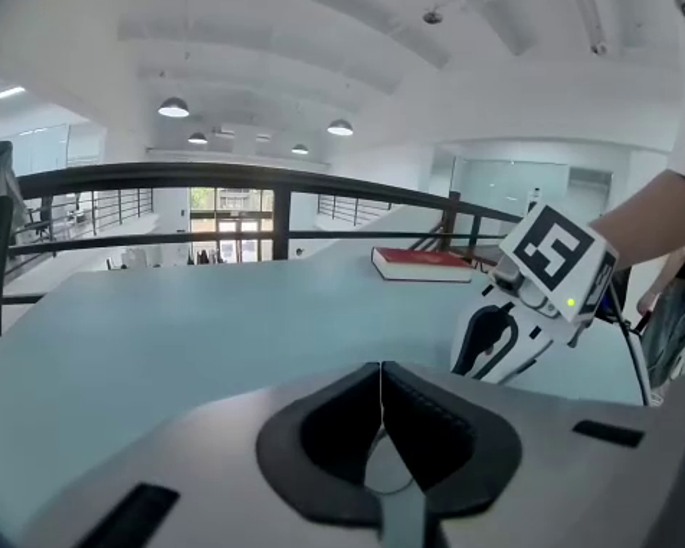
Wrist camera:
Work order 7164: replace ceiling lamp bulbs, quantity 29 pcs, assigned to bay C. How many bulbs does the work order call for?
29 pcs
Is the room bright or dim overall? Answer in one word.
Bright
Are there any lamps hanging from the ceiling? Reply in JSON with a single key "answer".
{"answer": "yes"}
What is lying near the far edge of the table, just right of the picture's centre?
A red book
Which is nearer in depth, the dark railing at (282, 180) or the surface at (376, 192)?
Pretty sure it's the dark railing at (282, 180).
